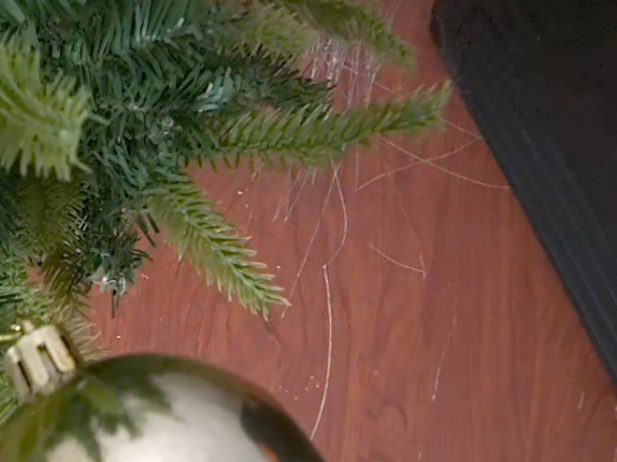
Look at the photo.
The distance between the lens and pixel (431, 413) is 44.4 cm.
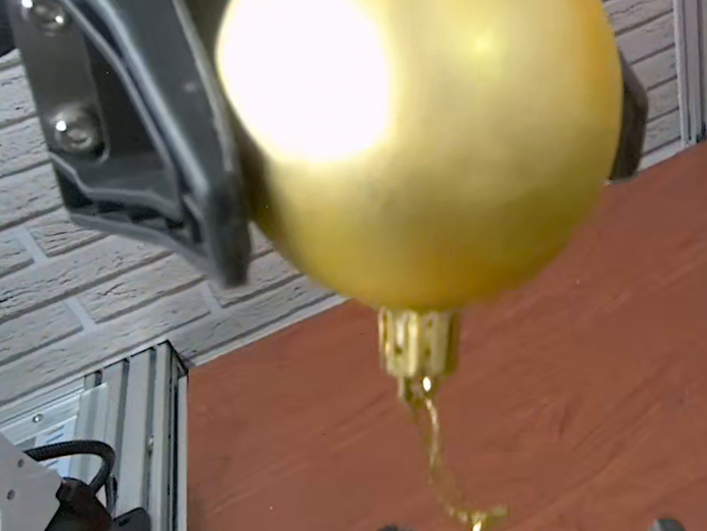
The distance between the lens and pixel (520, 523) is 56.3 cm.
